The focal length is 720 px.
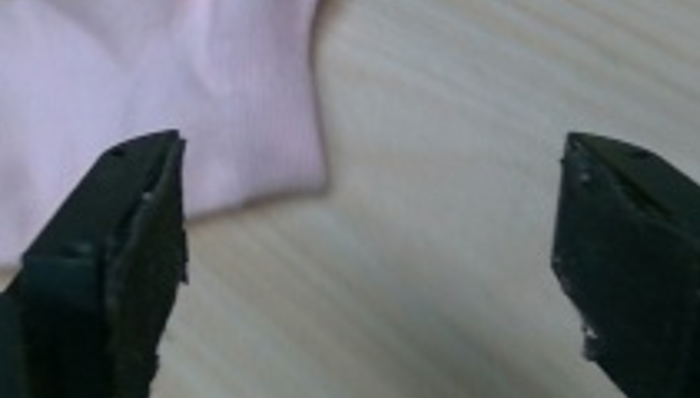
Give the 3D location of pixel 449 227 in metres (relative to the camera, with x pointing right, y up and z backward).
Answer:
(0.020, -0.006, -0.152)

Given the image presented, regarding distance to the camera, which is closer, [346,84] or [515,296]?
[515,296]

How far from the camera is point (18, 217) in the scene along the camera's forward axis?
6.55 inches

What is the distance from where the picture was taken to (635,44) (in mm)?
161

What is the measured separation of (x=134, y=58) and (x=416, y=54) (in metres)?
0.07

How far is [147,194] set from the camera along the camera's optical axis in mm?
81

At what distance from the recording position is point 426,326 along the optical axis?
14.5cm

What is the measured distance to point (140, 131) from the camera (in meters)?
0.17

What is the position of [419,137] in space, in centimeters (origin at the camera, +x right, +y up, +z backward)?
(1.5, 1.4, -16.0)

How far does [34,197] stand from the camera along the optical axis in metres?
0.17

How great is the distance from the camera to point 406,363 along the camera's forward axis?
5.64 inches

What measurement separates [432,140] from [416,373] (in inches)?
1.94

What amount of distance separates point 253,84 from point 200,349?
0.205ft

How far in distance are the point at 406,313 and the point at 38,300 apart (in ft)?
0.29

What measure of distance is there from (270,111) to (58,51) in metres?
0.06

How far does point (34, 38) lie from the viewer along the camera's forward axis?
185mm

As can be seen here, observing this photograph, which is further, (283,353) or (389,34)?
(389,34)

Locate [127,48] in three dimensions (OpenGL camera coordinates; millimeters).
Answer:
(-57, 39, -180)

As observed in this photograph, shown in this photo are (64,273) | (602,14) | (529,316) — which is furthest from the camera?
(602,14)

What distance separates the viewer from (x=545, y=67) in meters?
0.16

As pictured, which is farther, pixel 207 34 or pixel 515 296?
pixel 207 34

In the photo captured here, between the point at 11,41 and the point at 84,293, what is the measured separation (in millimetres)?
146

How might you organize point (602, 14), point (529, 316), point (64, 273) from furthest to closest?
point (602, 14)
point (529, 316)
point (64, 273)
